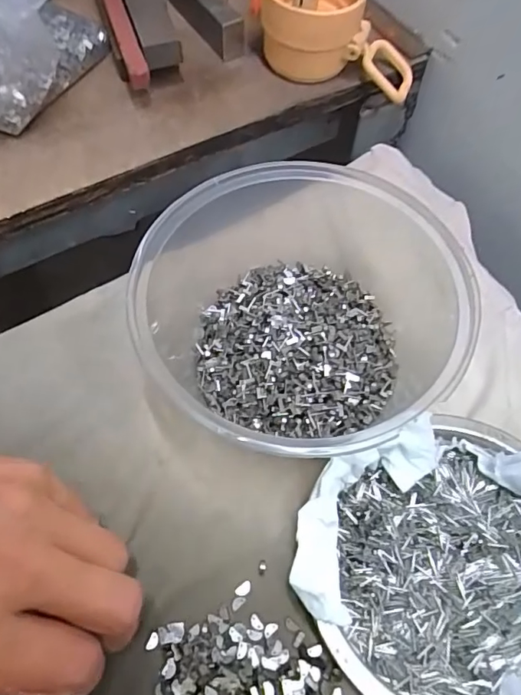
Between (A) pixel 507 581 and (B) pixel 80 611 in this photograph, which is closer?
(B) pixel 80 611

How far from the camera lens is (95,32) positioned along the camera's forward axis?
0.335 meters

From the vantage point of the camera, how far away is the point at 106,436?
245mm

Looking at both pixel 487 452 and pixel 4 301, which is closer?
pixel 487 452

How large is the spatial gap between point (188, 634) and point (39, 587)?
7.4 centimetres

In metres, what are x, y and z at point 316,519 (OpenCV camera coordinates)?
(0.023, 0.072, 0.211)

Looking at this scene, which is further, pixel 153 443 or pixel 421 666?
pixel 153 443

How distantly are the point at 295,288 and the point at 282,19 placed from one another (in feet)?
0.550

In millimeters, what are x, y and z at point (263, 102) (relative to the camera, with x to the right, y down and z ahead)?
(2, -157, 322)

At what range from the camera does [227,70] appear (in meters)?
0.337

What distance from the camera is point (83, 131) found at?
314mm

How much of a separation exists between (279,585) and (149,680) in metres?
0.063

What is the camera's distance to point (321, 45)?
0.306m

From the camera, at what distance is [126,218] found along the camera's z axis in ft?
1.168

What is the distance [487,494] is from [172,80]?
1.016 ft

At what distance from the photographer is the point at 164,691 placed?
199mm

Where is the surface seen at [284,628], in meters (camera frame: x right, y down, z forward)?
(0.010, 0.117, 0.209)

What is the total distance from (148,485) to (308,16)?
0.274 meters

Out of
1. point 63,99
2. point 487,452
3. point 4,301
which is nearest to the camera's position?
point 487,452

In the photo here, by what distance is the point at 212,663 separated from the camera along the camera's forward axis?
0.661 feet

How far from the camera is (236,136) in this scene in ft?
1.052

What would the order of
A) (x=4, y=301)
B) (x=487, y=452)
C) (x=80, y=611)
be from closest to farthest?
(x=80, y=611) → (x=487, y=452) → (x=4, y=301)

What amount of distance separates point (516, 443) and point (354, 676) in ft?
0.394
